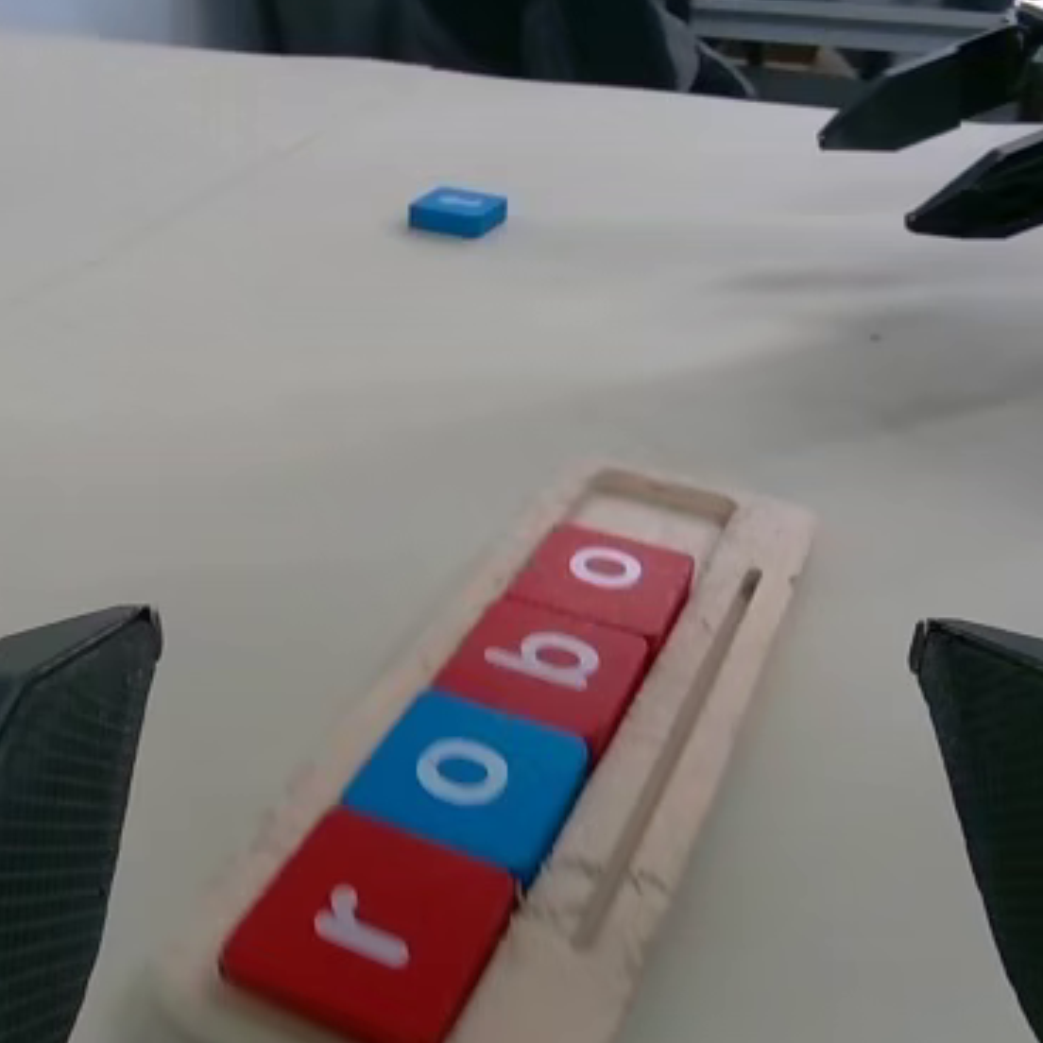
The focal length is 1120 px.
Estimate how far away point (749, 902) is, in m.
0.176
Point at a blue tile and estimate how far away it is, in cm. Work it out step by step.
Pixel: (471, 777)
Endpoints: (386, 740), (566, 817)
Span in the image = √((566 − 386)² + (817 − 740)²) = 196 px
True span ≈ 3.1 cm
Depth = focal length × true span / span in the image = 1120 × 3.1 / 196 = 17.7 cm
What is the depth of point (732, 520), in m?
0.251
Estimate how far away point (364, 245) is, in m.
0.429
